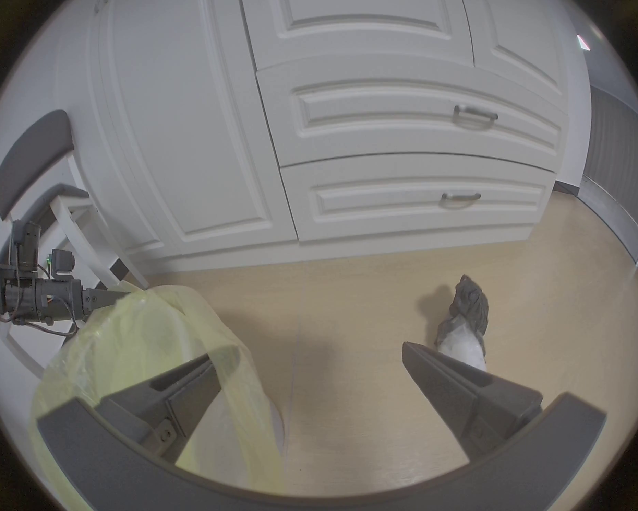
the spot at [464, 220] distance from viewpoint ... 14.8 inches
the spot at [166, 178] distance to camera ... 12.8 inches
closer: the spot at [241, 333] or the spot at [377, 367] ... The spot at [377, 367]
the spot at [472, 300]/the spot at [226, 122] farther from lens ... The spot at [226, 122]
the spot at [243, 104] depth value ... 9.5 inches
